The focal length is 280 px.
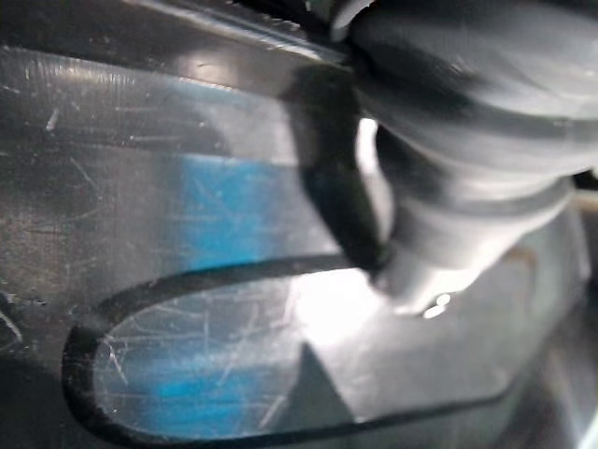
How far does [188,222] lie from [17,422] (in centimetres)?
6.5

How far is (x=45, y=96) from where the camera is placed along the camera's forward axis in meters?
0.065

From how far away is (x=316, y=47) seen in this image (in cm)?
7.1

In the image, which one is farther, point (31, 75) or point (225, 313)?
point (225, 313)

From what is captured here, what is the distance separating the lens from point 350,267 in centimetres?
10.8

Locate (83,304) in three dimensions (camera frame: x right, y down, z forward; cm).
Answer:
(-6.2, 2.0, 7.8)

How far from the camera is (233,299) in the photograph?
91mm

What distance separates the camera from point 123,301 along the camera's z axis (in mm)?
82

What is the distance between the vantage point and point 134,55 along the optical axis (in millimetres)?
68

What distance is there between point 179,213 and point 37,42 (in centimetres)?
4.7

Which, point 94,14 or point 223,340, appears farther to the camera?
point 223,340

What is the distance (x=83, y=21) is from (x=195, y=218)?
0.165 feet

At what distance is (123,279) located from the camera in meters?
0.081

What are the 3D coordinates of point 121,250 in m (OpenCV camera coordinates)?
(-0.052, 0.005, 0.079)

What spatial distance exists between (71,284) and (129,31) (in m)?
0.065

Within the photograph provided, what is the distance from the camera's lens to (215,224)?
0.283 feet

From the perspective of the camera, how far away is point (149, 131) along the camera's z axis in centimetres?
7.6

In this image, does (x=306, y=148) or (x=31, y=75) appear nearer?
(x=31, y=75)

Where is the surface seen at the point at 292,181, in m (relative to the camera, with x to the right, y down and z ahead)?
(-0.005, -0.017, 0.094)

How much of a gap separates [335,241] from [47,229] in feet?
0.272

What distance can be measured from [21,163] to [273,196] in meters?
0.063
